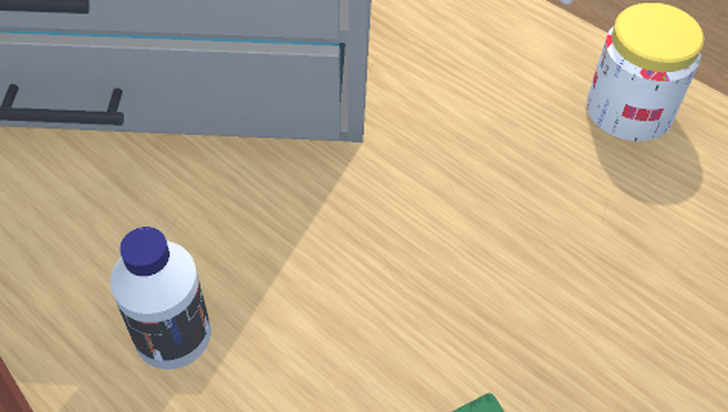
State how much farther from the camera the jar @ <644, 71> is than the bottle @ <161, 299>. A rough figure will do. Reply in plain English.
By about 5 inches.

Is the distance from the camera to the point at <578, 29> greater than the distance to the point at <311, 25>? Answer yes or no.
Yes

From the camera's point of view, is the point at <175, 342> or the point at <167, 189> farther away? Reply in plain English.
My answer is the point at <167, 189>.

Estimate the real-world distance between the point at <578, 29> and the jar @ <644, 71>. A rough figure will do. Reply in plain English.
Straight line: 7 inches.

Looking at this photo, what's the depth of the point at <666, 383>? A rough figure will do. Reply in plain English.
That's 25 inches.

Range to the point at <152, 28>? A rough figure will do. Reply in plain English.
25 inches.

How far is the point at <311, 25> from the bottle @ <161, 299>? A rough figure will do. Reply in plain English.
Estimated: 9 inches.

